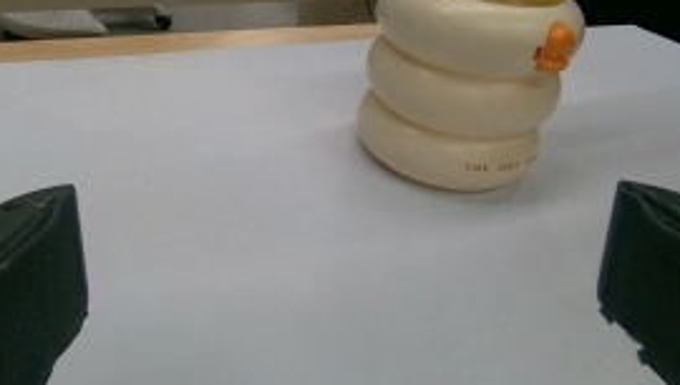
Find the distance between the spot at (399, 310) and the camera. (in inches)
8.8
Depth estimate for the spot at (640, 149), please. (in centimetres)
37.8
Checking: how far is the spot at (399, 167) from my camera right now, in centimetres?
29.8
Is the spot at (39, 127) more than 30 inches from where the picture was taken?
Nope
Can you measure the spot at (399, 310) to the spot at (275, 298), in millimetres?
50
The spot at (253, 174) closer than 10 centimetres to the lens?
Nope
